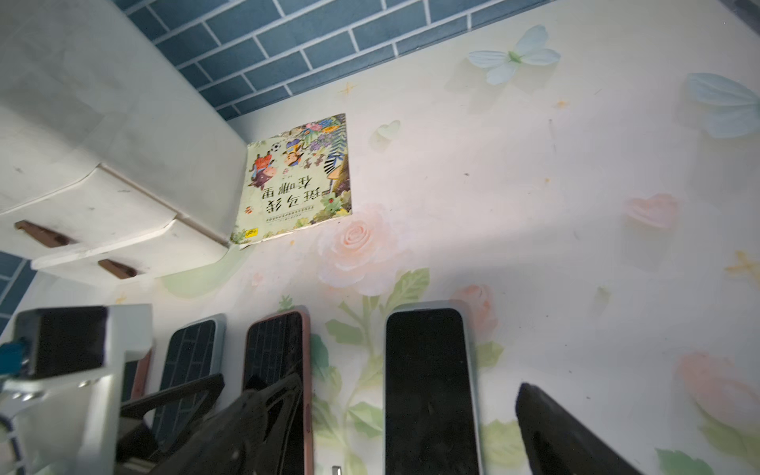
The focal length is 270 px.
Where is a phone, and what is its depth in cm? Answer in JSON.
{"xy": [431, 421], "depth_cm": 21.1}
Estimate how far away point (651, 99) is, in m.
0.282
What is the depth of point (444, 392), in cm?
21.5
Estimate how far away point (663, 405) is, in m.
0.182
